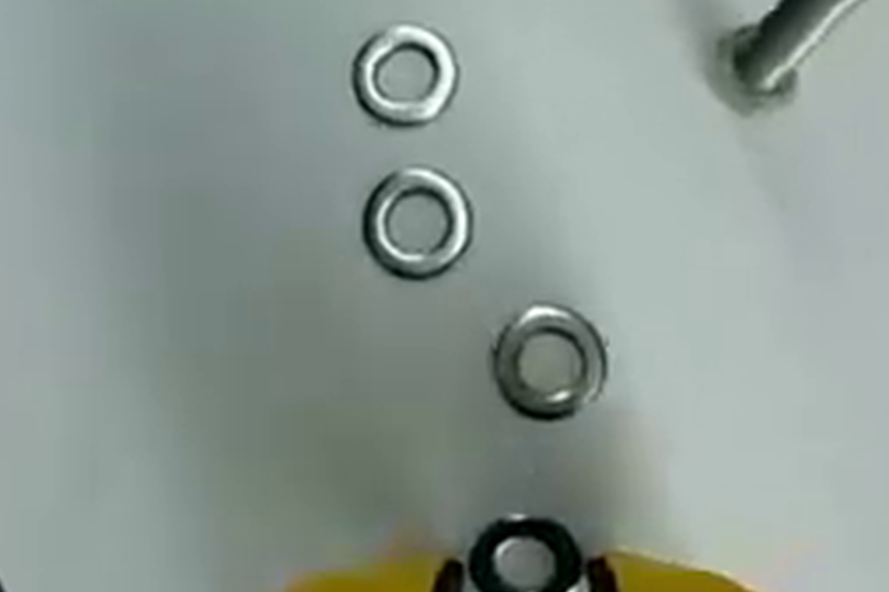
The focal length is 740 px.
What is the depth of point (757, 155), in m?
0.13
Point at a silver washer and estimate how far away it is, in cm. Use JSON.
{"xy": [404, 40], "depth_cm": 13.5}
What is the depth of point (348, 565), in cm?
12.3
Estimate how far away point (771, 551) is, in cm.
12.3
